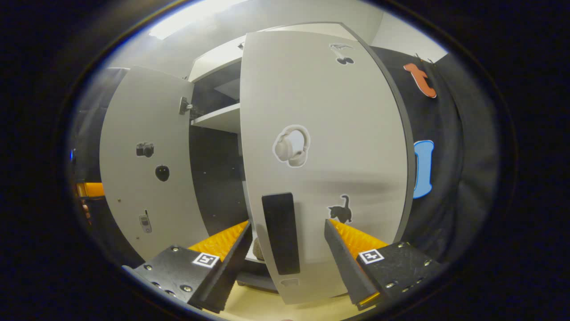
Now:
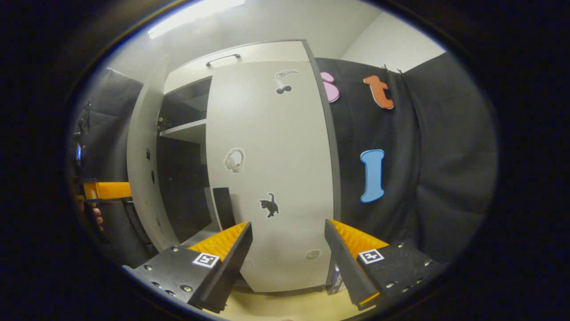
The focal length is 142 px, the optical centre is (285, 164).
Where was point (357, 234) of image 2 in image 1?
on the gripper
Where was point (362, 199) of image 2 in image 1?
[413, 194]
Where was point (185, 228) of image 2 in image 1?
[218, 226]
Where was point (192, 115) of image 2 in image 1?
[226, 102]
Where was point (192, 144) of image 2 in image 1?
[228, 134]
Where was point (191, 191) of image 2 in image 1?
[228, 186]
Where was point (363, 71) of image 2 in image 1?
[399, 59]
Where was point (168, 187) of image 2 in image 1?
[200, 182]
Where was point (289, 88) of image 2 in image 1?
[350, 60]
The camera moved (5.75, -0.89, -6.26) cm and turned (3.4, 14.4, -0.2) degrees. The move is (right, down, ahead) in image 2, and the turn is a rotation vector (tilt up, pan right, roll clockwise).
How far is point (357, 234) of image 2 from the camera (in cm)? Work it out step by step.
In image 1: it moves with the camera, so can't triangulate
Estimated depth ≈ 10.3 cm
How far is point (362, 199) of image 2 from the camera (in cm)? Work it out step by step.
In image 1: (413, 194)
Lens distortion: too large to triangulate
Estimated depth ≈ 60.4 cm
